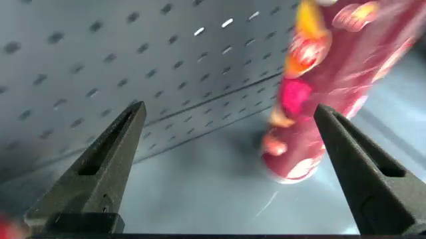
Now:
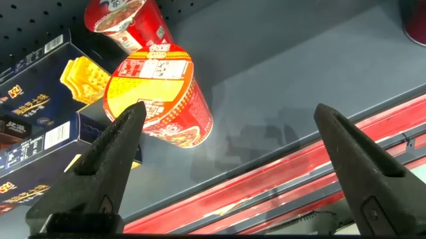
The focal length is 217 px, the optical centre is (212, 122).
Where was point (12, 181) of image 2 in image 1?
out of view
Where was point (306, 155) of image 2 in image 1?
out of view
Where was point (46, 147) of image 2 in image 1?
out of view
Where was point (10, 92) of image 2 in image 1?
out of view
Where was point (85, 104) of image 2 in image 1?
out of view
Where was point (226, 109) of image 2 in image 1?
out of view
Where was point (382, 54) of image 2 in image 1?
out of view
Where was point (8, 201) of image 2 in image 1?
out of view
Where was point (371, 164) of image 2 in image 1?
on the gripper
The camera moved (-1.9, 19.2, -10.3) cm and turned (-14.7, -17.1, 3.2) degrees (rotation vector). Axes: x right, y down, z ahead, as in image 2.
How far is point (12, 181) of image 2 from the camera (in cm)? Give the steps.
Match in image 1: out of view, so can't triangulate
Estimated depth: about 22.6 cm
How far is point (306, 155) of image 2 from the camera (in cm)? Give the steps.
Match in image 1: out of view, so can't triangulate
Estimated depth: about 24.5 cm
